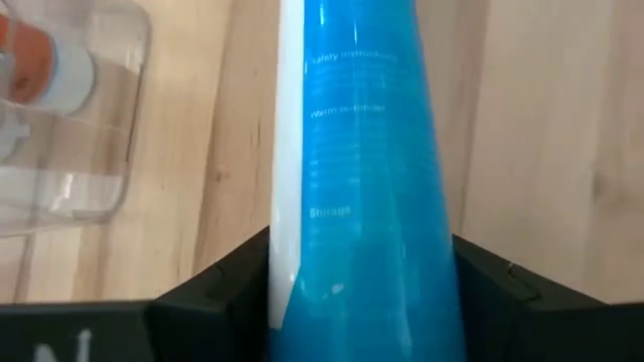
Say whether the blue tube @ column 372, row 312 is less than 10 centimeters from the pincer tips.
yep
